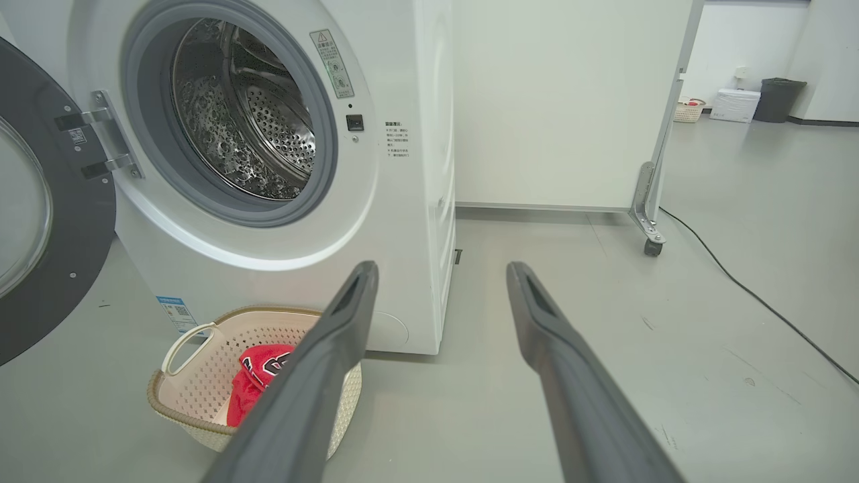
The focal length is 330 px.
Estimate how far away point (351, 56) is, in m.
0.383
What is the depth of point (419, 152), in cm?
41.8
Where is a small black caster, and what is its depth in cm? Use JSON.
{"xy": [651, 247], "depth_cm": 91.4}
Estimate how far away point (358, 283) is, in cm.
9.7
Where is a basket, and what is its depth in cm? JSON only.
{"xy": [189, 391], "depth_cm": 50.9}
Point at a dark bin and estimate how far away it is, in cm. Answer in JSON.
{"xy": [780, 89], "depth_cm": 232.5}
